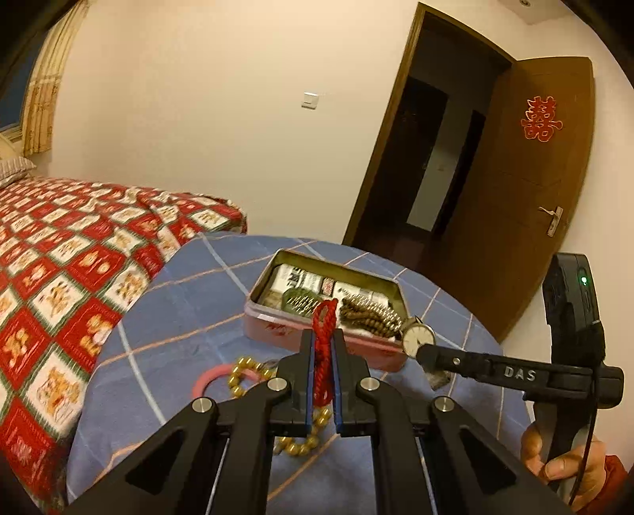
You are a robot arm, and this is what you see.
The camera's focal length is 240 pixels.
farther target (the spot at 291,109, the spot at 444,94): The spot at 444,94.
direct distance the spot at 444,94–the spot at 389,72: 202.1 centimeters.
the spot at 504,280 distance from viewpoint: 105.1 centimeters.
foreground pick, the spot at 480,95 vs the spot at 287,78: The spot at 287,78.
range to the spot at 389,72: 102.4 centimeters.
